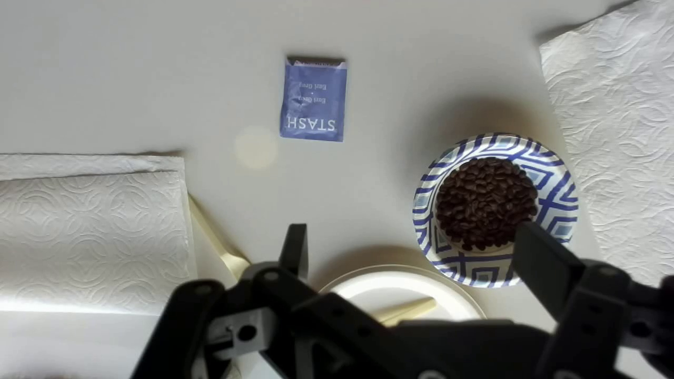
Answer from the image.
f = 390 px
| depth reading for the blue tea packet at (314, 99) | 38.6 centimeters |
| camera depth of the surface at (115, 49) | 39.8 centimeters |
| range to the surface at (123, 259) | 43.5 centimeters |
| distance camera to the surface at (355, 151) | 39.7 centimeters |
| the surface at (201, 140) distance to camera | 41.0 centimeters |
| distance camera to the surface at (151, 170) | 42.0 centimeters |
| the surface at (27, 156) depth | 43.3 centimeters |
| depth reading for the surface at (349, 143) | 39.6 centimeters |
